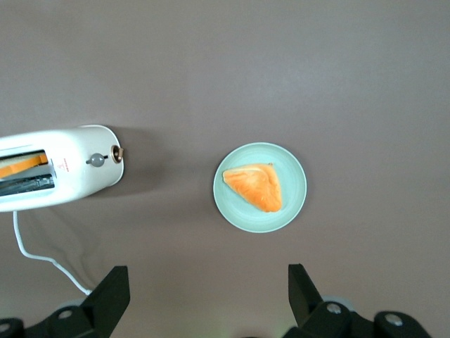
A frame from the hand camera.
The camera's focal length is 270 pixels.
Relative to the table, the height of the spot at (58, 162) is 161 millimetres.
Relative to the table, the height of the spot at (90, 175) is 142 millimetres.
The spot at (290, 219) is 19 millimetres above the table.
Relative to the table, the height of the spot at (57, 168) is 161 millimetres.
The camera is 590 millimetres above the table.
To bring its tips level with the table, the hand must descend 448 millimetres.
